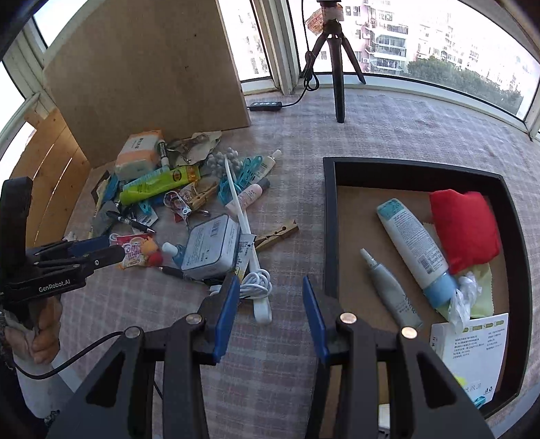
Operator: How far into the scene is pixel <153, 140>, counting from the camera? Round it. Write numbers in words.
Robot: Thirty-five centimetres
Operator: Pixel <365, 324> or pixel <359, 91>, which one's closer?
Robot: Pixel <365, 324>
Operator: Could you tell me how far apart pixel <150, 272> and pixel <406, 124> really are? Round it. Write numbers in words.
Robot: Fifty-one centimetres
